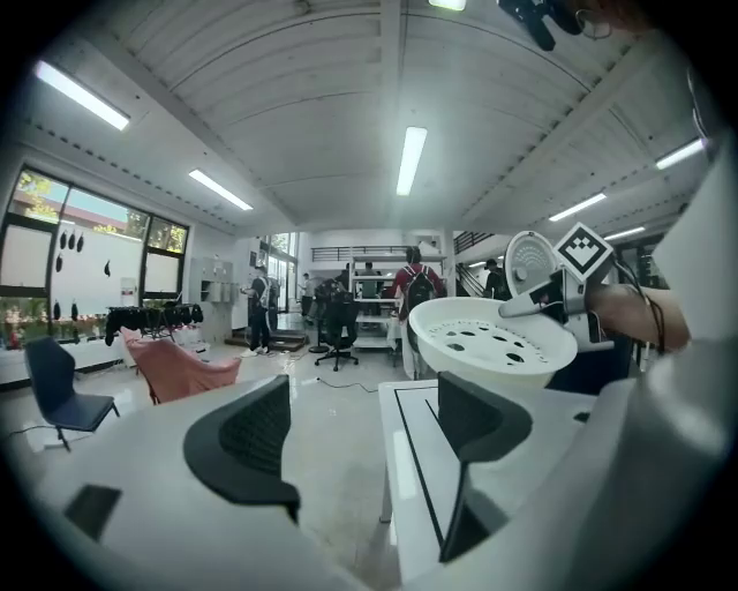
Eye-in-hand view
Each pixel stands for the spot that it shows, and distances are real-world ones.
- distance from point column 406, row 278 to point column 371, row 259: 1.59 m.
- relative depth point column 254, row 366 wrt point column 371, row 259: -1.20 m.
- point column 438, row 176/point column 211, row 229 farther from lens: Point column 211, row 229.
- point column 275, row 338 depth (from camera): 3.37 m.
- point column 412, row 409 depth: 0.40 m.
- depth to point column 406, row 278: 1.99 m.
